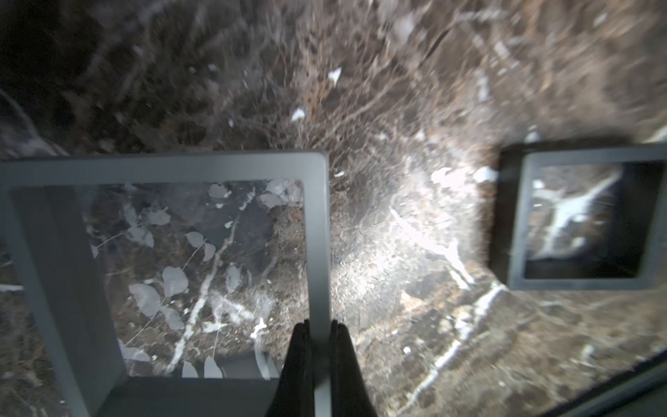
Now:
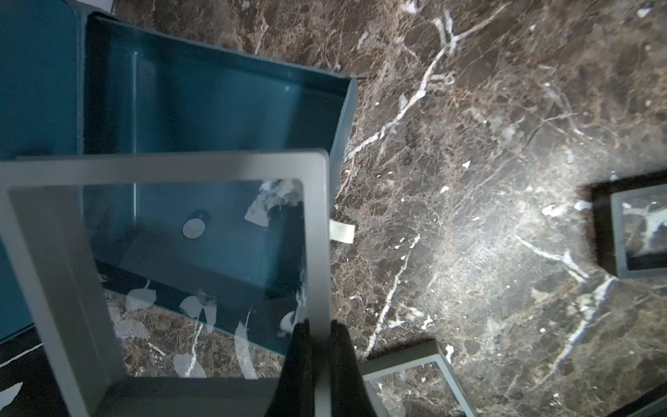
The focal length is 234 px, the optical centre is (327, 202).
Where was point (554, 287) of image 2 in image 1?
[430, 293]
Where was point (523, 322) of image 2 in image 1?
[385, 337]
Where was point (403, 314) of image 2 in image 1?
[226, 314]
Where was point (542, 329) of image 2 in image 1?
[406, 349]
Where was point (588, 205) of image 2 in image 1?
[492, 176]
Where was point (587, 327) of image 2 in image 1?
[459, 349]
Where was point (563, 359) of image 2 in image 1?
[425, 388]
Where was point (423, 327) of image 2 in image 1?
[253, 335]
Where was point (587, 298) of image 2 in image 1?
[466, 311]
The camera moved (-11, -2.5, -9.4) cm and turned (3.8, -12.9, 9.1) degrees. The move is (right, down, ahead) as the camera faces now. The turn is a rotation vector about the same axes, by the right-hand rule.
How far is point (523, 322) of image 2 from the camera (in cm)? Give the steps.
In image 1: (385, 337)
Lens distortion: small, but non-square pixels can throw off triangulation
Depth ≈ 23.7 cm
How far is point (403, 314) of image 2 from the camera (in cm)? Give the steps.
In image 1: (226, 314)
Lens distortion: small, but non-square pixels can throw off triangulation
Depth ≈ 27.1 cm
